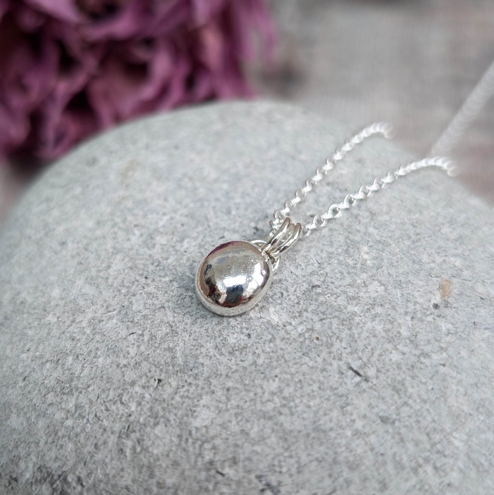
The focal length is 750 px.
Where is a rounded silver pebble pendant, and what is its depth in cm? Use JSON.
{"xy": [242, 270], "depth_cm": 7.4}
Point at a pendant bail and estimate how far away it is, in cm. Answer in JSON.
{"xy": [279, 240], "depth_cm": 7.8}
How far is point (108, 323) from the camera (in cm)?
7.5
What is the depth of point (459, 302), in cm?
7.4
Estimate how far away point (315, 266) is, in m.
0.08
